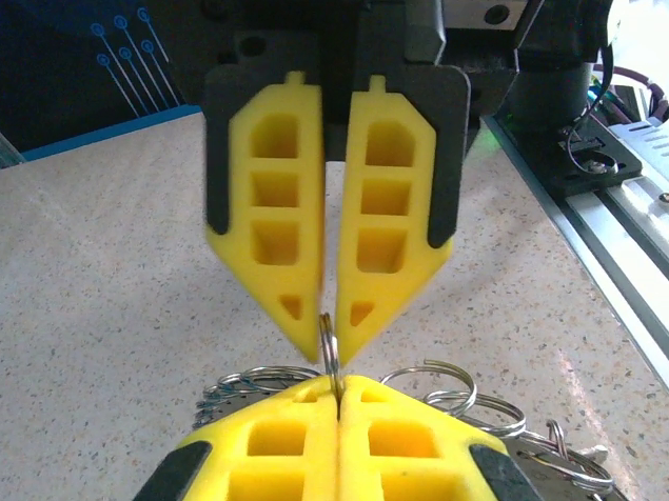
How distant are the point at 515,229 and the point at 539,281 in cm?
5.1

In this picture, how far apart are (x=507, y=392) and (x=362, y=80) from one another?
0.206m

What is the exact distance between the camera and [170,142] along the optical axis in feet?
1.847

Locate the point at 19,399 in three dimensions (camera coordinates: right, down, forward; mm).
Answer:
(-246, 116, 317)

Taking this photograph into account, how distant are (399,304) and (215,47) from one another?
0.079 meters

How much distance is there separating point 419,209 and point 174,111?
2.166 feet

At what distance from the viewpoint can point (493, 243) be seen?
306mm

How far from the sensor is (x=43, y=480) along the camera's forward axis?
0.265 meters

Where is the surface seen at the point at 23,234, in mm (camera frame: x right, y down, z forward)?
(-379, -20, 493)

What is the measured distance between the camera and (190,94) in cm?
12.6

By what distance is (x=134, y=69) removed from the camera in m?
0.625

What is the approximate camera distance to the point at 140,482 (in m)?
0.249

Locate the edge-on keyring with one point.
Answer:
(327, 340)

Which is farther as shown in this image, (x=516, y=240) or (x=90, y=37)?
(x=90, y=37)

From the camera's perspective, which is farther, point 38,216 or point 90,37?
point 90,37

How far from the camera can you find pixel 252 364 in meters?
0.287

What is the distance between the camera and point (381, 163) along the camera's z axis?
0.100m

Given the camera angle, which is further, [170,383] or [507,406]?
[170,383]
